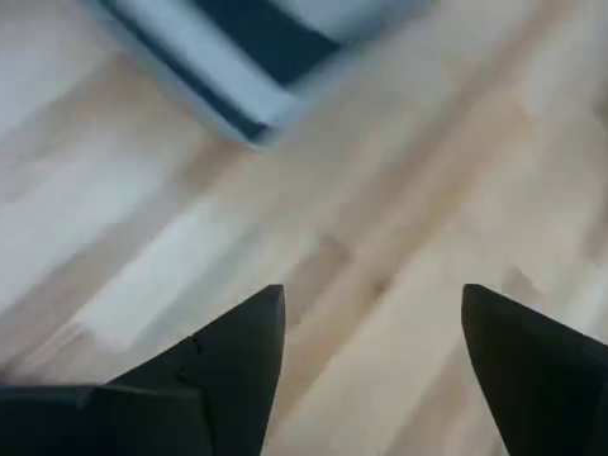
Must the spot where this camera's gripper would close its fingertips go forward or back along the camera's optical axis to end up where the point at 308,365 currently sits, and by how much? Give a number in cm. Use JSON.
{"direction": "forward", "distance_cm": 24.6}

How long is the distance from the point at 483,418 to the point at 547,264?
178mm

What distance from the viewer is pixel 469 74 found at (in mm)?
441

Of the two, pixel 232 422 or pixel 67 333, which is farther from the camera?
pixel 67 333

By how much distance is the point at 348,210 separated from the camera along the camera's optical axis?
0.385m

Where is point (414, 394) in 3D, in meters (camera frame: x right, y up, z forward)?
(0.103, -0.155, 0.370)

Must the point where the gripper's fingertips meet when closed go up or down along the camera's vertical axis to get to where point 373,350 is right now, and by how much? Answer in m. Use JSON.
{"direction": "down", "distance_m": 0.091}

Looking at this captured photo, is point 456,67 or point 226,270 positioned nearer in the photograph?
point 226,270

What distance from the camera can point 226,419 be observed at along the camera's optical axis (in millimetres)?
67

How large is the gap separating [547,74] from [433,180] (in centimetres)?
21.9

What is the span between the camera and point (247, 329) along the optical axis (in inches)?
3.09

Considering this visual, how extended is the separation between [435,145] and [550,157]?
15.1 cm

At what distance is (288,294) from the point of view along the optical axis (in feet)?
1.181

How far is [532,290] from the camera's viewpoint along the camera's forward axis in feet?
1.360

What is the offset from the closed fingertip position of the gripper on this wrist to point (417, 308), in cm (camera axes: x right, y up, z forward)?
(8.9, -5.7, 27.6)

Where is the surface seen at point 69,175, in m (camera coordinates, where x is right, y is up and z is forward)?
(-0.183, 0.041, 0.338)

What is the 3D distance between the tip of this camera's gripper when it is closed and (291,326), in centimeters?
25.9

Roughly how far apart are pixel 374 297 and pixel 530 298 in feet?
0.584

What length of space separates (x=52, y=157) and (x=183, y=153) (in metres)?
0.096

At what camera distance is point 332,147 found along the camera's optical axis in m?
0.391

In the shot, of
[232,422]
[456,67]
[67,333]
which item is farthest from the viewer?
[456,67]

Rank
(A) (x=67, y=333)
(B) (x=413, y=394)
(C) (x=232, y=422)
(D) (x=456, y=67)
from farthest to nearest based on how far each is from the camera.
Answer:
(D) (x=456, y=67)
(B) (x=413, y=394)
(A) (x=67, y=333)
(C) (x=232, y=422)

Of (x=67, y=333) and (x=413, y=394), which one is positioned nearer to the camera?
(x=67, y=333)

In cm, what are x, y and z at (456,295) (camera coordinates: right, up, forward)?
(15.2, -6.7, 39.5)

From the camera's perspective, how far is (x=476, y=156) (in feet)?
1.397

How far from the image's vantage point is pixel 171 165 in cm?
35.6

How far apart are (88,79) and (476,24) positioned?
0.404 m
